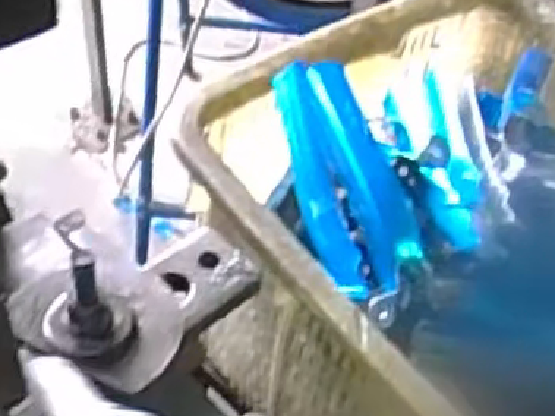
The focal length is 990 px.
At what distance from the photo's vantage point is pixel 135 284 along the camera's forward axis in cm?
58.0

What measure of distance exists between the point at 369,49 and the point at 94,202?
1.00m

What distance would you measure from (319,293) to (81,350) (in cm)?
15.8

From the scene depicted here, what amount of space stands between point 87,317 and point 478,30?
0.52m

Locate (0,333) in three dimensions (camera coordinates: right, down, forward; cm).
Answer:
(-10.0, 4.5, 36.9)

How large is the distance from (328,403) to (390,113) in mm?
241

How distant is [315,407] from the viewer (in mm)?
715

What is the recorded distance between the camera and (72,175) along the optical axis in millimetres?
1744

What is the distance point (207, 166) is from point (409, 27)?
0.27m

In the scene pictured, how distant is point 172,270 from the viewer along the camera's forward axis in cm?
60.2

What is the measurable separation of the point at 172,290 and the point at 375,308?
0.13 m

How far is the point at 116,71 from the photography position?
2.09 m

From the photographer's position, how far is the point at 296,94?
750mm

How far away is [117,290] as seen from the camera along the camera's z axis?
577mm

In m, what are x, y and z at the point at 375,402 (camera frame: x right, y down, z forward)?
(0.063, 0.125, 0.638)

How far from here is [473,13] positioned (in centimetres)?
90.4

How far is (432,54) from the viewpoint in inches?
35.86

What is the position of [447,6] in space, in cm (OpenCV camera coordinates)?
(15.2, -18.0, 87.7)
